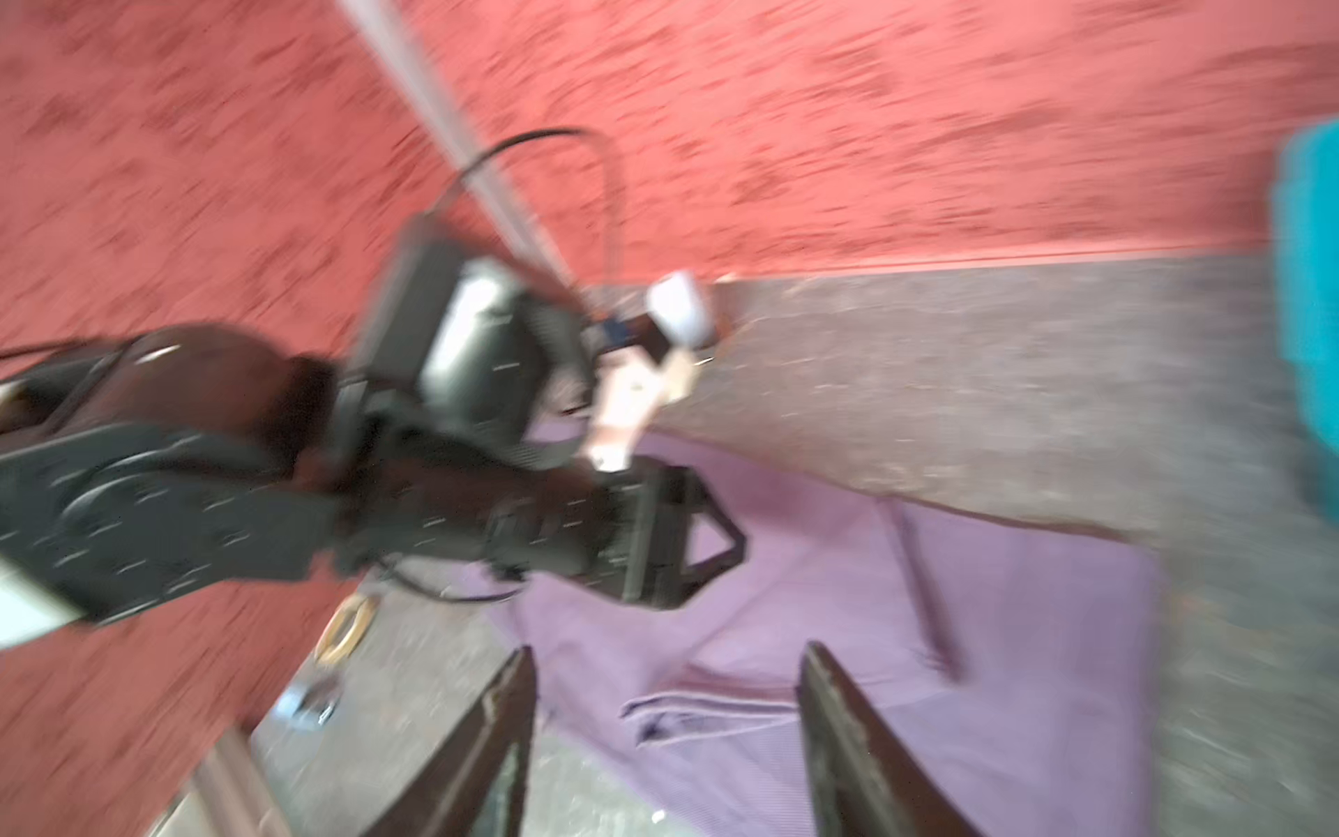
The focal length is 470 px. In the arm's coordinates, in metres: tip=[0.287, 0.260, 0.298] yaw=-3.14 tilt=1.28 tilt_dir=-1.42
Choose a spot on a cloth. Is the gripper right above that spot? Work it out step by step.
Cloth: pixel (987, 626)
Where the gripper would land: (869, 822)
Error right in the picture ≈ 0.102 m
Error up in the picture ≈ 0.088 m
Picture right, in the arm's axes = (cos(yaw), sin(yaw)) = (cos(-3.14), sin(-3.14)) = (-1.000, -0.002)
Picture up, in the arm's axes = (-sin(yaw), cos(yaw)) = (0.002, -1.000)
Move = error right × picture right + error up × picture up = 0.102 × (-1.000, -0.002) + 0.088 × (0.002, -1.000) = (-0.102, -0.088) m
New position = tip + move = (0.287, 0.260) + (-0.102, -0.088) = (0.185, 0.172) m
Distance to move = √((-0.102)² + (-0.088)²) = 0.135 m
Lined up (within 0.02 m)? 0.135 ≥ 0.02, so no
